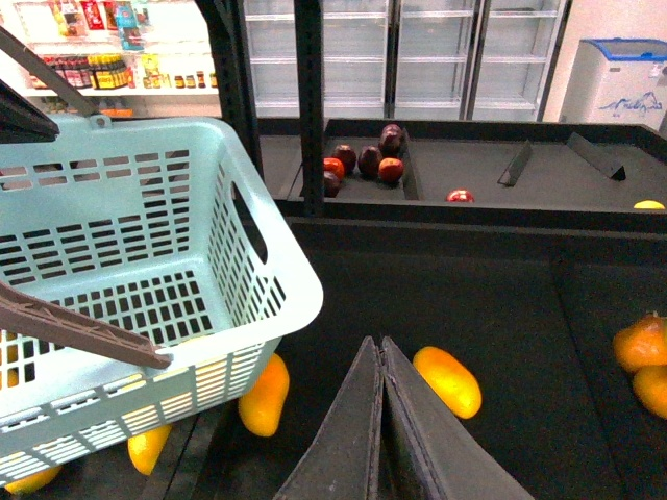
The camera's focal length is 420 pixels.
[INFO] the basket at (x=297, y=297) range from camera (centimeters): 31
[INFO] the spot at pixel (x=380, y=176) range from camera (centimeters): 123
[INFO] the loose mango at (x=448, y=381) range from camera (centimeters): 57
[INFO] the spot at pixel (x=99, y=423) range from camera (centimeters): 31
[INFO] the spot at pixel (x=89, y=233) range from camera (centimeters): 46
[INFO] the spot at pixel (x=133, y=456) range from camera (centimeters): 49
